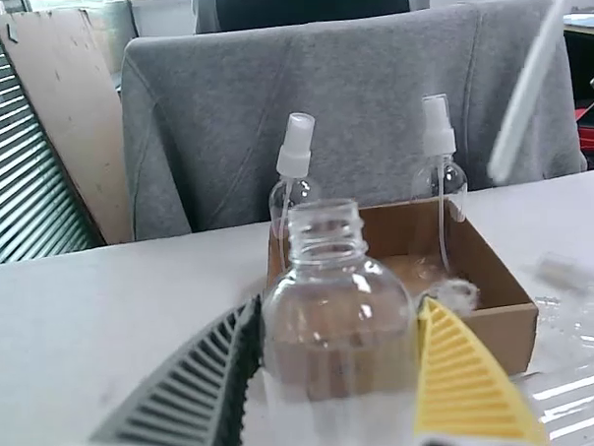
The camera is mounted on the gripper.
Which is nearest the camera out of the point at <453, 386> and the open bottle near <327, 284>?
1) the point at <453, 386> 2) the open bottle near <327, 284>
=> 1)
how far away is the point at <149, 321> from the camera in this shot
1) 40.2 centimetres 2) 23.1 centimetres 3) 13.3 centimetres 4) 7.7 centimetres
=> 1)
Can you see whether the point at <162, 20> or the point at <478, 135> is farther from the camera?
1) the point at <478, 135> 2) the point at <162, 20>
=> 2)
